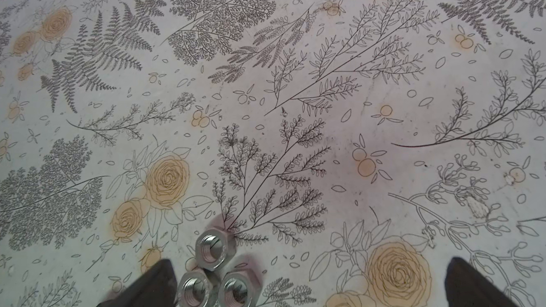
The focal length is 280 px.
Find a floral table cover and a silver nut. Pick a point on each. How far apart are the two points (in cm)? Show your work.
Floral table cover: at (363, 71), depth: about 22.2 cm
Silver nut: at (215, 246), depth: about 19.8 cm
Gap in the image plane: about 16.4 cm
Depth gap = 22.2 - 19.8 = 2.4 cm
Total distance = sqrt(gap in the image plane^2 + depth gap^2) = sqrt(16.4^2 + 2.4^2) = 16.6 cm
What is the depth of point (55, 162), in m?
0.253
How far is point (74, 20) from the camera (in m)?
0.309
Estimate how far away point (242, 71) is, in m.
0.244
